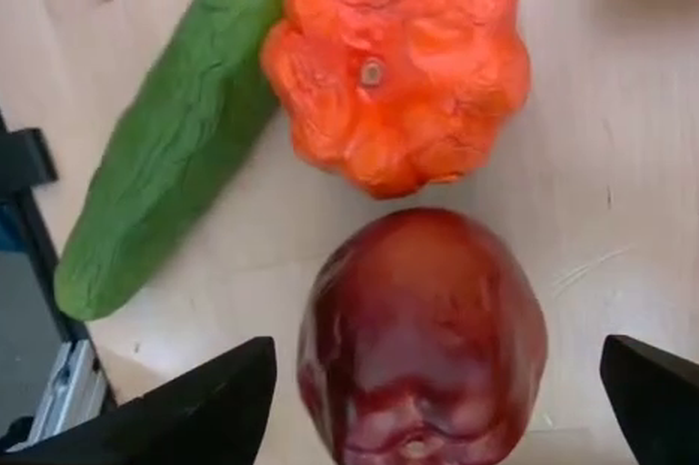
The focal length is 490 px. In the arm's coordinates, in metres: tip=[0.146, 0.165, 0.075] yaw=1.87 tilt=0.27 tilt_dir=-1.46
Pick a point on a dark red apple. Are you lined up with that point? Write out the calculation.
Dark red apple: at (421, 352)
Where the gripper would land: (437, 354)
Error right in the image ≈ -0.004 m
Error up in the image ≈ 0.000 m
Image right, in the arm's axes = (cos(yaw), sin(yaw)) = (cos(1.87), sin(1.87)) = (-0.295, 0.956)
Image up, in the arm's axes = (-sin(yaw), cos(yaw)) = (-0.956, -0.295)
Move = error right × image right + error up × image up = -0.004 × (-0.295, 0.956) + 0.000 × (-0.956, -0.295) = (0.001, -0.004) m
Target = tip + move = (0.146, 0.165) + (0.001, -0.004) = (0.147, 0.161) m
Distance to move = √(0.001² + (-0.004)²) = 0.004 m
Lined up (within 0.02 m)? 0.004 < 0.02, so yes
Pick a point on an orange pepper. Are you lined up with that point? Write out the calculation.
Orange pepper: at (397, 82)
Where the gripper would land: (437, 354)
Error right in the image ≈ -0.017 m
Error up in the image ≈ 0.059 m
Image right, in the arm's axes = (cos(yaw), sin(yaw)) = (cos(1.87), sin(1.87)) = (-0.295, 0.956)
Image up, in the arm's axes = (-sin(yaw), cos(yaw)) = (-0.956, -0.295)
Move = error right × image right + error up × image up = -0.017 × (-0.295, 0.956) + 0.059 × (-0.956, -0.295) = (-0.051, -0.034) m
Target = tip + move = (0.146, 0.165) + (-0.051, -0.034) = (0.095, 0.131) m
Distance to move = √((-0.051)² + (-0.034)²) = 0.061 m
Lined up (within 0.02 m)? 0.061 ≥ 0.02, so no
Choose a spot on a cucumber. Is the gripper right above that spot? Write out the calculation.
Cucumber: at (156, 165)
Where the gripper would land: (437, 354)
Error right in the image ≈ -0.112 m
Error up in the image ≈ 0.034 m
Image right, in the arm's axes = (cos(yaw), sin(yaw)) = (cos(1.87), sin(1.87)) = (-0.295, 0.956)
Image up, in the arm's axes = (-sin(yaw), cos(yaw)) = (-0.956, -0.295)
Move = error right × image right + error up × image up = -0.112 × (-0.295, 0.956) + 0.034 × (-0.956, -0.295) = (0.001, -0.117) m
Target = tip + move = (0.146, 0.165) + (0.001, -0.117) = (0.147, 0.048) m
Distance to move = √(0.001² + (-0.117)²) = 0.117 m
Lined up (within 0.02 m)? 0.117 ≥ 0.02, so no
